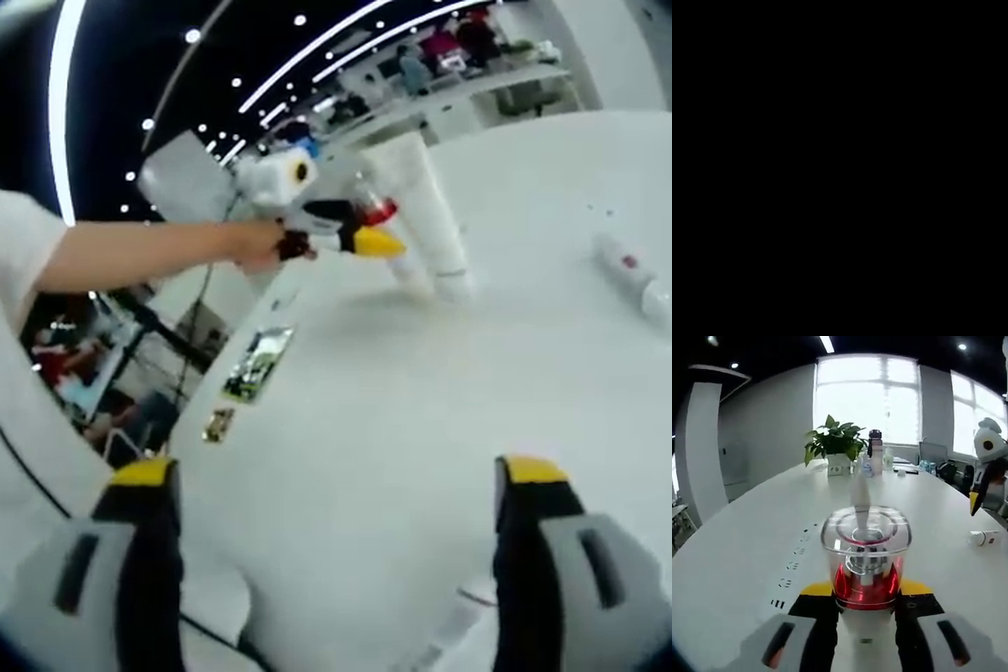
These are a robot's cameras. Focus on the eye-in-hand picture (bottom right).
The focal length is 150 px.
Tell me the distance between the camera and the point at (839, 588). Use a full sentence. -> As far as I can tell, the point at (839, 588) is 74 mm from the camera.
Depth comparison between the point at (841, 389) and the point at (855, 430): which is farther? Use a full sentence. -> Seen from the camera, of the point at (841, 389) and the point at (855, 430) the further one is the point at (841, 389).
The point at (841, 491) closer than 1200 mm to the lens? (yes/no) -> Yes.
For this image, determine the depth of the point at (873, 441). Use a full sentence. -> The distance from the camera to the point at (873, 441) comes out to 776 mm.
